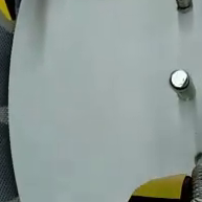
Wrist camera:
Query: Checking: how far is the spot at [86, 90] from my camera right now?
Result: 9.3 inches
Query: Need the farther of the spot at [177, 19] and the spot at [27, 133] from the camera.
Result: the spot at [27, 133]
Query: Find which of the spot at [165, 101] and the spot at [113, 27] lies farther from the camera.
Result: the spot at [113, 27]
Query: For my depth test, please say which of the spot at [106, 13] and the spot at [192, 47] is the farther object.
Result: the spot at [106, 13]
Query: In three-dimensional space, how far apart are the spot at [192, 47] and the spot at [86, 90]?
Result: 4.6 inches
